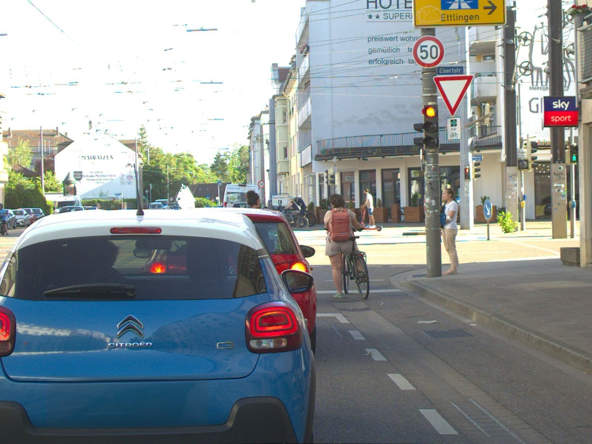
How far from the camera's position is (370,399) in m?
10.00

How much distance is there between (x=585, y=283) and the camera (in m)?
19.3

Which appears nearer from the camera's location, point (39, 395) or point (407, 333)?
point (39, 395)

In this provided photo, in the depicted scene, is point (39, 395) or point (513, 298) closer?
point (39, 395)

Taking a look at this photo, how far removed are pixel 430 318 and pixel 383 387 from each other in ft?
20.6

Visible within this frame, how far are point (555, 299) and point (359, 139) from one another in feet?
188

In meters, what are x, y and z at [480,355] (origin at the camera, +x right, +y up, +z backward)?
(1.82, -1.30, -12.48)

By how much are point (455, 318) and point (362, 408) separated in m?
7.24

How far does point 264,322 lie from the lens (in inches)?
230

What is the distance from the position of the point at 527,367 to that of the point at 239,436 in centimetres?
637

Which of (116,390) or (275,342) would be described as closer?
(116,390)

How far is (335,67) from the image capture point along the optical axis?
73956 millimetres

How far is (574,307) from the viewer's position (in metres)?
15.8

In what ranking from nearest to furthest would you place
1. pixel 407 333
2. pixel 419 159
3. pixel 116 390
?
pixel 116 390 → pixel 407 333 → pixel 419 159

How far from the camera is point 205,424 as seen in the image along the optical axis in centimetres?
554

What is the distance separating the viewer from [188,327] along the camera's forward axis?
5.67 meters

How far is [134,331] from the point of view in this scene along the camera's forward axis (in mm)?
5472

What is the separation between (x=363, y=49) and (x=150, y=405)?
227 ft

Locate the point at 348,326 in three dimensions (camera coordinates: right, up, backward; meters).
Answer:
(0.66, -1.30, -15.99)

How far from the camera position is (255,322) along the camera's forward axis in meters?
5.80

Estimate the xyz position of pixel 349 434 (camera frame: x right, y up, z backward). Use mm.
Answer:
(358, -1407, -8454)

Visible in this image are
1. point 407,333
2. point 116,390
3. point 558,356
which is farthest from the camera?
point 407,333

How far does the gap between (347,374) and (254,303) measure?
558 cm
